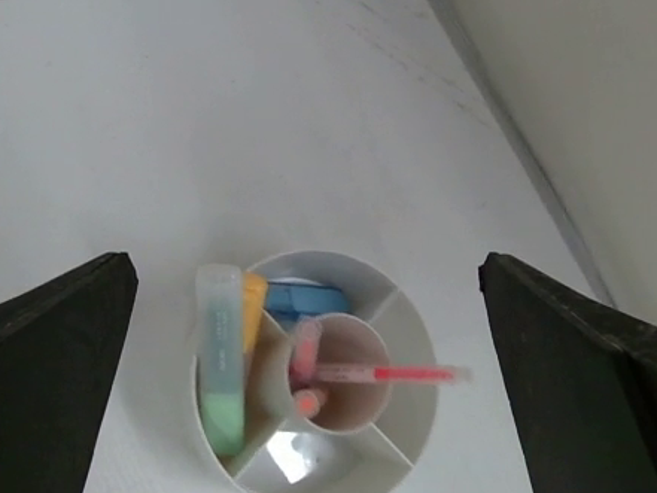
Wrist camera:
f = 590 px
Prompt: Let me check the distance from the green highlighter located at (218, 280) to the pink pen located at (328, 373).
Response: 8.3 centimetres.

Prompt: The green highlighter located at (218, 280) — how wide is it in reality?
Response: 2.4 centimetres.

Prompt: The green highlighter located at (218, 280) — depth?
Response: 30.0 centimetres.

